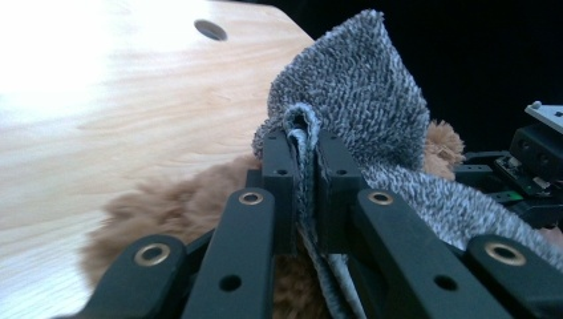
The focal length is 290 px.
Pixel x=101, y=184 nearer to the lens than the cloth at x=359, y=100? Yes or no? -> no
I want to know how far pixel x=241, y=68 is from the camera. Give it in mm. -> 389 millimeters
how far is it pixel x=36, y=15 to the cloth at x=359, y=100
Give it in mm. -> 329 millimeters
At what distance from the camera does pixel x=31, y=165 appear, in mm? -> 189 millimeters
Which is the closer of the two, pixel x=63, y=56 or pixel x=65, y=133? -> pixel x=65, y=133
Of the two, pixel x=36, y=15 and pixel x=97, y=259, which is closest to the camera? -> pixel x=97, y=259
how far pixel x=63, y=56 from pixel x=101, y=184
Give it in mm. -> 143 millimeters
